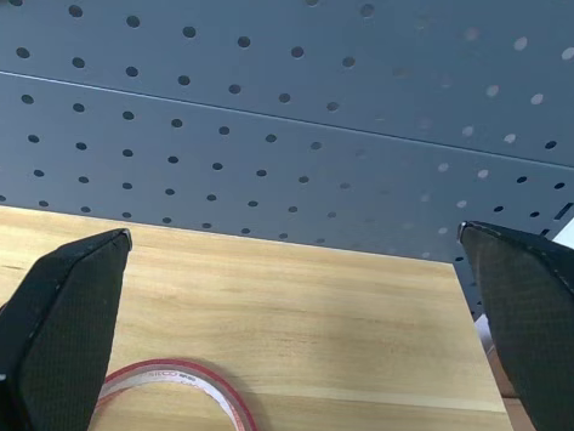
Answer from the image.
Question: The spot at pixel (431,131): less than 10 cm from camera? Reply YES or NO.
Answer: NO

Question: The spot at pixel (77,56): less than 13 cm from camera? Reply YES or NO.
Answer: NO

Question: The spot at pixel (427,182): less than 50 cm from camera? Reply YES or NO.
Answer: YES

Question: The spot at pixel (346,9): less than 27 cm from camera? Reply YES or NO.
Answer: YES

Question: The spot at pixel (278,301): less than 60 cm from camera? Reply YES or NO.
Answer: YES

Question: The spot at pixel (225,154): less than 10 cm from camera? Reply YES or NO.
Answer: NO

